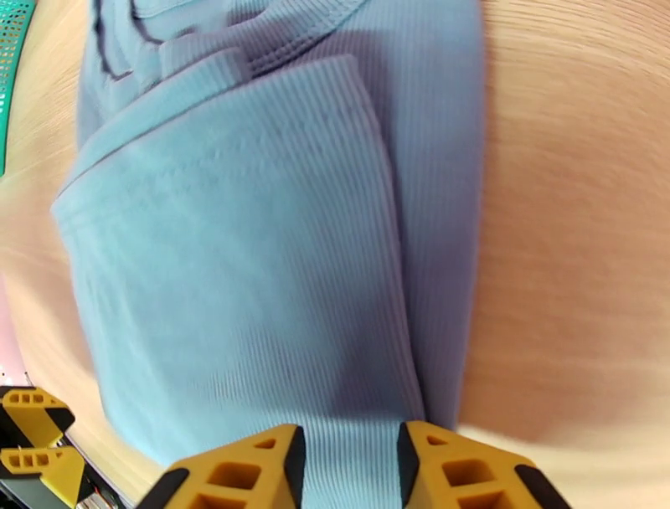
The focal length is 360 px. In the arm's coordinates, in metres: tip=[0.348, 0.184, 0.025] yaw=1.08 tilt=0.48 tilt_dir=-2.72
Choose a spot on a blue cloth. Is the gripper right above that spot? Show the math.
Blue cloth: pixel (266, 208)
Going straight down, the gripper lands at: (362, 428)
Offset right in the picture ≈ -0.025 m
Offset up in the picture ≈ 0.062 m
Picture right, in the arm's axes = (cos(yaw), sin(yaw)) = (cos(1.08), sin(1.08)) = (0.471, 0.882)
Picture up, in the arm's axes = (-sin(yaw), cos(yaw)) = (-0.882, 0.471)
Move = offset right × picture right + offset up × picture up = -0.025 × (0.471, 0.882) + 0.062 × (-0.882, 0.471) = (-0.066, 0.007) m
Goal = tip + move = (0.348, 0.184) + (-0.066, 0.007) = (0.282, 0.191) m
Length of the move = √((-0.066)² + 0.007²) = 0.066 m
Lined up (within 0.02 m)? 0.066 ≥ 0.02, so no
